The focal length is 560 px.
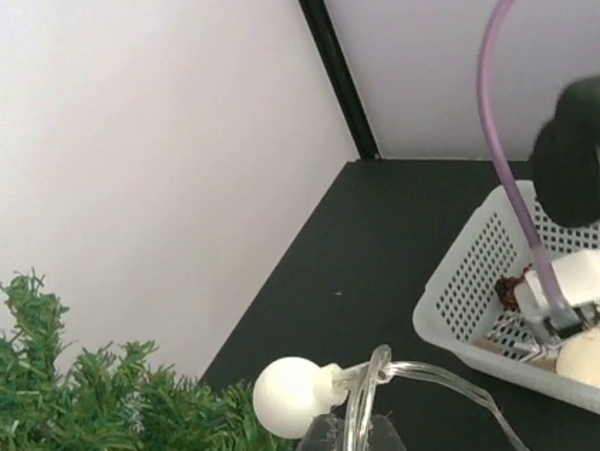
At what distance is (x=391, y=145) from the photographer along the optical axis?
3.604 ft

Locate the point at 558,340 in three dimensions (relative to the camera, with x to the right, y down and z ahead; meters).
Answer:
(0.154, 0.069, 0.318)

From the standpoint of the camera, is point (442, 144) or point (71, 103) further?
point (442, 144)

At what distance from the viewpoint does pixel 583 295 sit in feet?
1.000

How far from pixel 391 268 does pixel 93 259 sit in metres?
0.408

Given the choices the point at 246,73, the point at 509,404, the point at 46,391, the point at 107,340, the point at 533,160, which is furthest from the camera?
the point at 246,73

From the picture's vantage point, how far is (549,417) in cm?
56.6

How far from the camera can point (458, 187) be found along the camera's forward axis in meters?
0.899

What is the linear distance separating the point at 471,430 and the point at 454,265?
188 mm

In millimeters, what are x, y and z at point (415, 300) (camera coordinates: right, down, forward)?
(161, 104, 760)

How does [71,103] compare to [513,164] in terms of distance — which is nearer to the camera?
[71,103]

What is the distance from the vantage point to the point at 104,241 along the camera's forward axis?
2.223 feet

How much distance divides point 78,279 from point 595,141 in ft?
1.878

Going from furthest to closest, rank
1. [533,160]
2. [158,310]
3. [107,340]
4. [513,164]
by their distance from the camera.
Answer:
[513,164], [158,310], [107,340], [533,160]

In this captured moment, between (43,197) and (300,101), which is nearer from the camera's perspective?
(43,197)

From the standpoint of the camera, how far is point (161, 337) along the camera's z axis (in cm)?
75.5

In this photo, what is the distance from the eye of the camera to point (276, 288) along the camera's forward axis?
89.4 cm

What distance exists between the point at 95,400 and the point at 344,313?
0.482 meters

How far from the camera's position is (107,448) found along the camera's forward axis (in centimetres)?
30.9

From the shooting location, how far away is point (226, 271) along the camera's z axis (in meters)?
0.844

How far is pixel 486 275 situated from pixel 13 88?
0.562m

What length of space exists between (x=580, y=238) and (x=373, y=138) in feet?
1.681

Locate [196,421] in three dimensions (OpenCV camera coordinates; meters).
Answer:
(-0.070, 0.133, 0.381)
